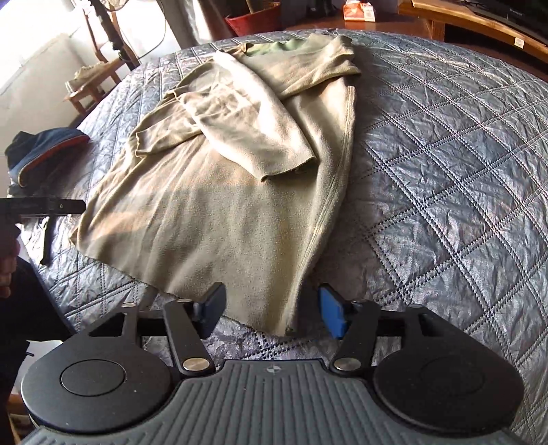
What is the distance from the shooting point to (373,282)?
15.8cm

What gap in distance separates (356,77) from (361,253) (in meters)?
0.247

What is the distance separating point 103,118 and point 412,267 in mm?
654

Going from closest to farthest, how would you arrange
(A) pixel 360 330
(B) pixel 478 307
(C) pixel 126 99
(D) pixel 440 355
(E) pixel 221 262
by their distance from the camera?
(D) pixel 440 355 < (A) pixel 360 330 < (B) pixel 478 307 < (E) pixel 221 262 < (C) pixel 126 99

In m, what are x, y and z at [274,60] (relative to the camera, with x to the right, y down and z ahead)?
(0.002, -0.267, 0.342)

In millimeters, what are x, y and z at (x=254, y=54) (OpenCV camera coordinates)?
(-32, -317, 385)

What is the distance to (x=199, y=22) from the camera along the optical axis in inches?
33.77

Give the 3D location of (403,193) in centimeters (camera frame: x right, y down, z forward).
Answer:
(10.5, -2.9, 18.5)

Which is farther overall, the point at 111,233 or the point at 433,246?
the point at 111,233

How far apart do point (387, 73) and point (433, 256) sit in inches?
10.32

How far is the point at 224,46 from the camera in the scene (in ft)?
1.521

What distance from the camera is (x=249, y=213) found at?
0.669 ft

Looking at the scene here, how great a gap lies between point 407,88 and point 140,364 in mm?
349

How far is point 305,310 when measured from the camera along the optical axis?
161mm

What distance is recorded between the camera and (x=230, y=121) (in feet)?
0.874

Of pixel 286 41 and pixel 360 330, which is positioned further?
pixel 286 41

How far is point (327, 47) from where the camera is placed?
32.1cm

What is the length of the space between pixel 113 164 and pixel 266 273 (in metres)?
0.298

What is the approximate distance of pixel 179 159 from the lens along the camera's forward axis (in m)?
0.268

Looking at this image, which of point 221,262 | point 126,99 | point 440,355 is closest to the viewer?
point 440,355

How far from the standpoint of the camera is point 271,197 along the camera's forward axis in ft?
0.674

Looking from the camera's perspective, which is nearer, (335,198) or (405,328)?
(405,328)

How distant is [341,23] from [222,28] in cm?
55.9
